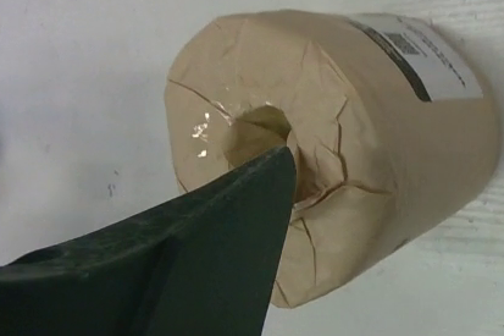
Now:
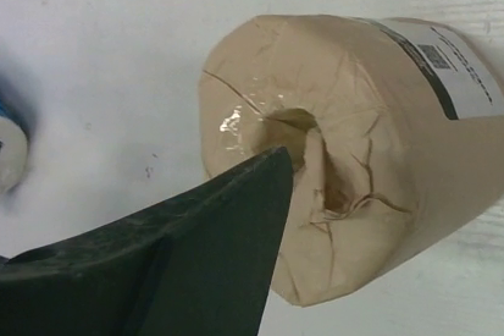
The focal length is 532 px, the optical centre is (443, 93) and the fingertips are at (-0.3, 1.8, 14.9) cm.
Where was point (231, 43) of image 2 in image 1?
[194, 48]
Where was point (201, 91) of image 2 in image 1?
[167, 100]
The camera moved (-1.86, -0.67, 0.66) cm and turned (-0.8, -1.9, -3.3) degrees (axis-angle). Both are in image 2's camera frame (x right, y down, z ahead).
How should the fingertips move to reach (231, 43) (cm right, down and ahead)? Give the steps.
Same point in image 1: (194, 48)
Lens distortion: small
Without the rotation = (194, 48) rotated by (0.8, 1.9, 3.3) degrees = (218, 28)
Disparity in y = 28 - 43 = -15 px
Pixels from centre = 28 - 93 = -65 px
Depth = (focal length × move down - pixels from centre × move ahead) / disparity = (532 × (-0.67) - (-65) × 0.66) / (-15) = (-356.44 - (-42.9)) / (-15) = -313.54 / (-15) = 20.9 cm
Right of the camera = (x - centre x) × depth / focal length = (231 - 443) × 20.9 / 532 = -8.3 cm
Down from the camera = (y - centre y) × depth / focal length = (43 - 93) × 20.9 / 532 = -2.0 cm
From the fingertips = (right, down, depth) - fingertips = (-8.3, -2.0, 20.9) - (-0.3, 1.8, 14.9) = (-8.0, -3.8, 6.0) cm
Between the fingers? no
